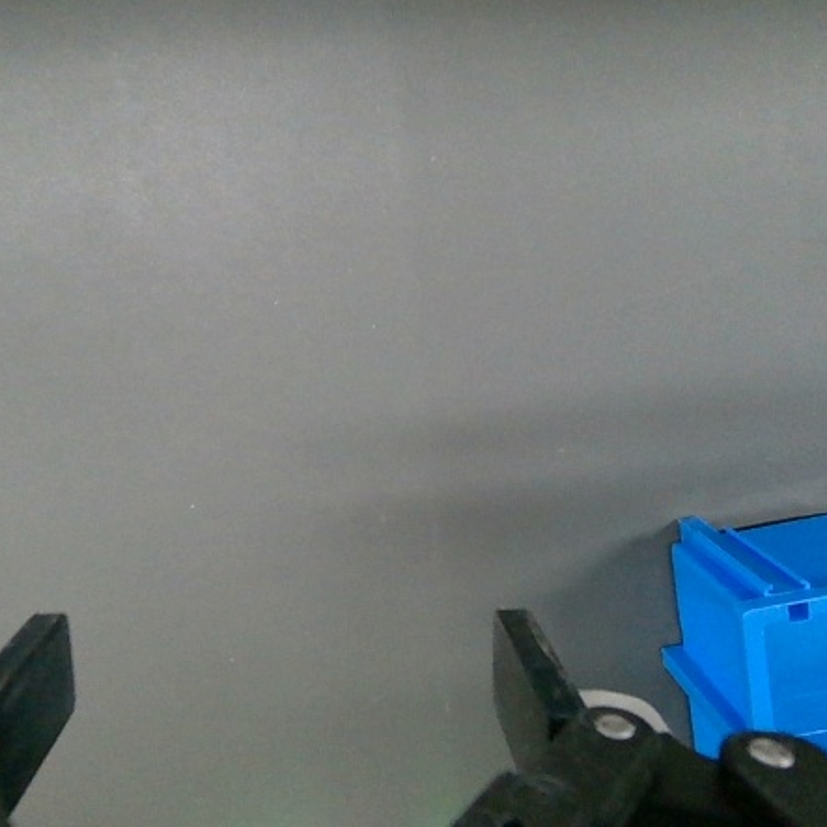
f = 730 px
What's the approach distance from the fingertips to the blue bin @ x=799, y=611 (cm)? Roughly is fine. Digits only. 29
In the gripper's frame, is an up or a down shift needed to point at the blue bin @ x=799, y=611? down
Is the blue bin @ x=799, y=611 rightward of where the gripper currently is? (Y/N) Y.
